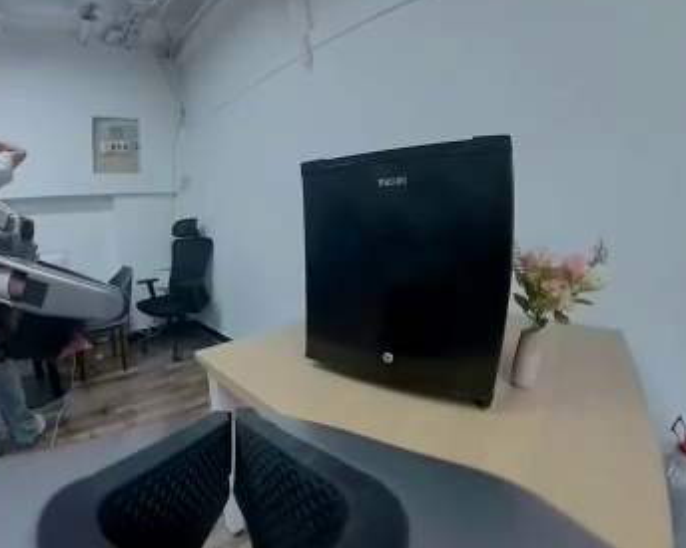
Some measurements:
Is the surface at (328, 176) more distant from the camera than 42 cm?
Yes
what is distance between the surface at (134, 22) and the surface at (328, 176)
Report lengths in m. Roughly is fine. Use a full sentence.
As the crow flies, the surface at (134, 22) to the surface at (328, 176) is 2.92 m.
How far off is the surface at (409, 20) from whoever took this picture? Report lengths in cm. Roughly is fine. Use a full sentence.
The camera is separated from the surface at (409, 20) by 124 cm.
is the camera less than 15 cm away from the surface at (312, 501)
Yes
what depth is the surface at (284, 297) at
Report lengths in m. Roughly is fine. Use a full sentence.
The distance between the lens and the surface at (284, 297) is 2.00 m.
